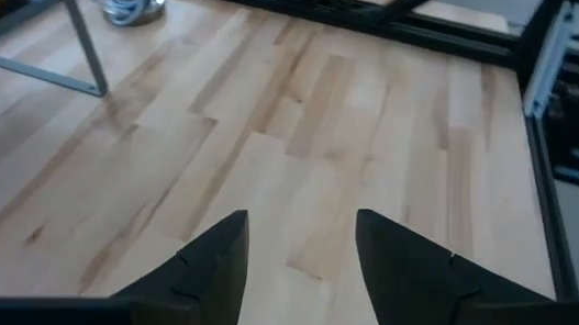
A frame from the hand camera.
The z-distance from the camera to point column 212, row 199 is 345 mm.
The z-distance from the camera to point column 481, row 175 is 401 mm.
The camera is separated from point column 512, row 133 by 454 mm.
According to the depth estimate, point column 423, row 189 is 380 mm from the camera.
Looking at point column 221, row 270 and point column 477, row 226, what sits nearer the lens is point column 221, row 270.
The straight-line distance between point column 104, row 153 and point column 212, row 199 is 132 mm.
